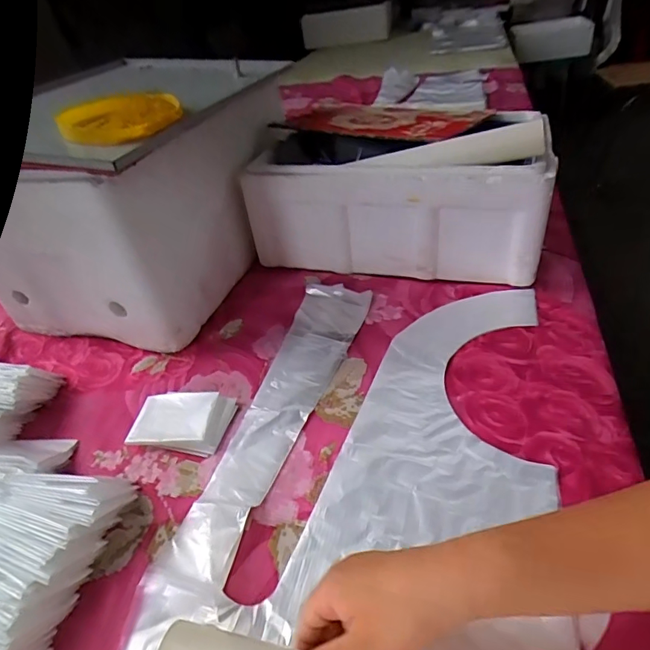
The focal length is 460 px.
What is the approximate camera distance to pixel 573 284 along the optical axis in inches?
23.87

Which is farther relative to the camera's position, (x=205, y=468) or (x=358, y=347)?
(x=358, y=347)

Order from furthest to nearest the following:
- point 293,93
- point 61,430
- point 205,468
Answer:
point 293,93 → point 61,430 → point 205,468

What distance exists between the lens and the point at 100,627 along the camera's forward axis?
1.142 feet

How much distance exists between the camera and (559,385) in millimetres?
477

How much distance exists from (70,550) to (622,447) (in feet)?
1.57

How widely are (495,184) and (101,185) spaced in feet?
1.38

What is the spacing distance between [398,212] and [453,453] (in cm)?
30.3

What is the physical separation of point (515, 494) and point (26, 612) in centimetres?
38.5

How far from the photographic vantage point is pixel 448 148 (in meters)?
0.55

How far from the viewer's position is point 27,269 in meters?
0.55

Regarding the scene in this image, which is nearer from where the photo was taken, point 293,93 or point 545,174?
point 545,174

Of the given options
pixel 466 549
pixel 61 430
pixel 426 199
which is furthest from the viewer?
pixel 426 199

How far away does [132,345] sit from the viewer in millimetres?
591

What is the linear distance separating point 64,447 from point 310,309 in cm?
32.3

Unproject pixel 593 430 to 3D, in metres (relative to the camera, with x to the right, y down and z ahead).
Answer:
(0.252, 0.099, 0.433)

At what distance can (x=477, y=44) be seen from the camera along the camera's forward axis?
7.130 ft

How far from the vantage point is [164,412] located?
0.49 metres

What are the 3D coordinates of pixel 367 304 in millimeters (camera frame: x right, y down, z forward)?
(56, -27, 608)

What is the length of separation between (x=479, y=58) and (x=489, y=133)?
1.62 meters

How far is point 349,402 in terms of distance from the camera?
1.611ft

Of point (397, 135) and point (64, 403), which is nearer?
point (64, 403)

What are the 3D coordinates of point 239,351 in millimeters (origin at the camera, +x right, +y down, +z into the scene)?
(-106, 32, 570)
